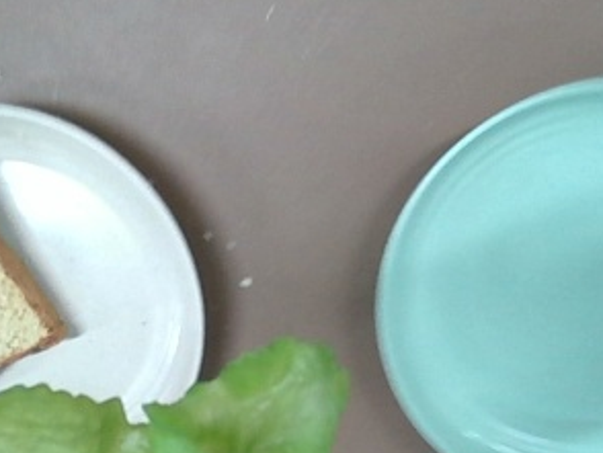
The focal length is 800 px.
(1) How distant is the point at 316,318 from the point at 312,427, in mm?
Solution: 242 mm
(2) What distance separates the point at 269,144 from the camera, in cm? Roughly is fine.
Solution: 38 cm
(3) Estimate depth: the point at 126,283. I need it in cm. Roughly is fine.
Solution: 39 cm
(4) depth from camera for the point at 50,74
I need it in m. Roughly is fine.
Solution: 0.38 m
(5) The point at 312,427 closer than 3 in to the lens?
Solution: no
